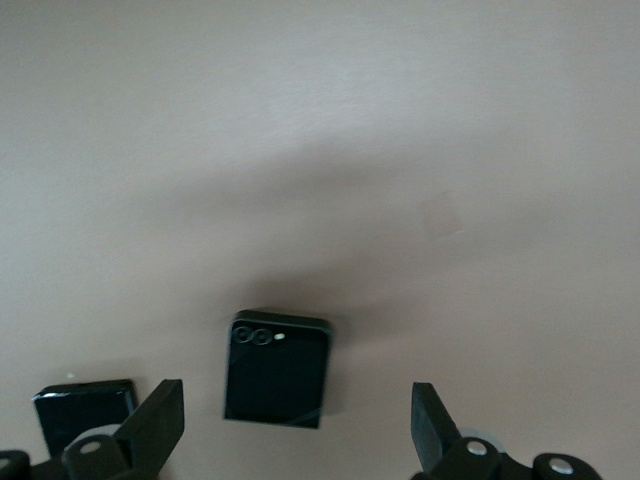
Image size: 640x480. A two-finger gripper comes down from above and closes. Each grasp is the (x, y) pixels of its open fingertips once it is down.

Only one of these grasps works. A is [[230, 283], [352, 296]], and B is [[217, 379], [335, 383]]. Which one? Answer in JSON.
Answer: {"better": "B", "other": "misses"}

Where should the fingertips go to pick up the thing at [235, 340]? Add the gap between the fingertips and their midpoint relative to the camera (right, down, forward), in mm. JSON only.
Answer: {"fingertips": [[217, 359], [339, 373]], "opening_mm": 90, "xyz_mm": [-33, 90, 284]}

